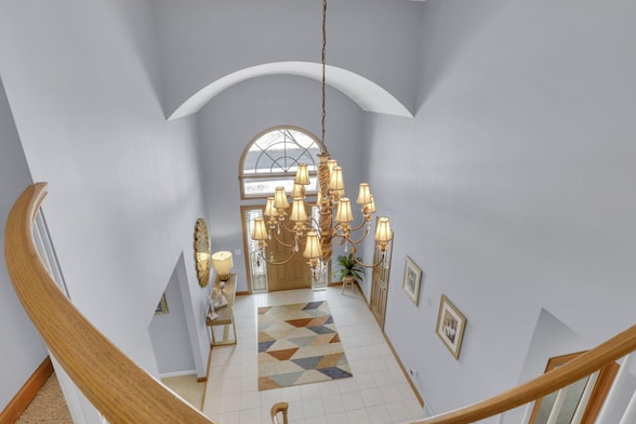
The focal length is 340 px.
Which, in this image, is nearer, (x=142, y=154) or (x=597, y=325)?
(x=597, y=325)

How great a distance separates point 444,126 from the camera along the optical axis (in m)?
3.97

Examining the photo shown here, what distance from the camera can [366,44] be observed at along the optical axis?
13.9 feet

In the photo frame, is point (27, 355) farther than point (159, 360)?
No

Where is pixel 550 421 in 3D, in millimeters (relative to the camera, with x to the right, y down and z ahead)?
(776, 700, 1090)

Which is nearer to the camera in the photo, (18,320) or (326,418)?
(18,320)

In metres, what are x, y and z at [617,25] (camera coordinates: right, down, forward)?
(1.82, -1.13, 2.01)

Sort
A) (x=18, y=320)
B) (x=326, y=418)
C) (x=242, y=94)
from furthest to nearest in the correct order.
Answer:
(x=242, y=94) → (x=326, y=418) → (x=18, y=320)

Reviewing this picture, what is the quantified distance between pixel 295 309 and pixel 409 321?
2.74 metres

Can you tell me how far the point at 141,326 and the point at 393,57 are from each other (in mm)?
4148

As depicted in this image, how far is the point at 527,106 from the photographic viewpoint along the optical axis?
2.71 meters

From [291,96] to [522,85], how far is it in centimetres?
454

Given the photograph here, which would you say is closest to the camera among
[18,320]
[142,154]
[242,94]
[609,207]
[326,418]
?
[18,320]

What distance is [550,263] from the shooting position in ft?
8.37

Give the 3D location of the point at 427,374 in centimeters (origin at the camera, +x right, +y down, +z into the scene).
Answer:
(153, 226, 458)

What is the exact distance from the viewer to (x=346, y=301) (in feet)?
24.1

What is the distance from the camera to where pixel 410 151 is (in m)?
4.87

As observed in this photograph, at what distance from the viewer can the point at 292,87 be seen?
649 centimetres

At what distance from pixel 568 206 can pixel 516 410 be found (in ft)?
6.74

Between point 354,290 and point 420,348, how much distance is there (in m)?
3.00

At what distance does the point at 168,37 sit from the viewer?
376cm

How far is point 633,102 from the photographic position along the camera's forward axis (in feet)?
6.36

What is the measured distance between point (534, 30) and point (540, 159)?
1.01 meters
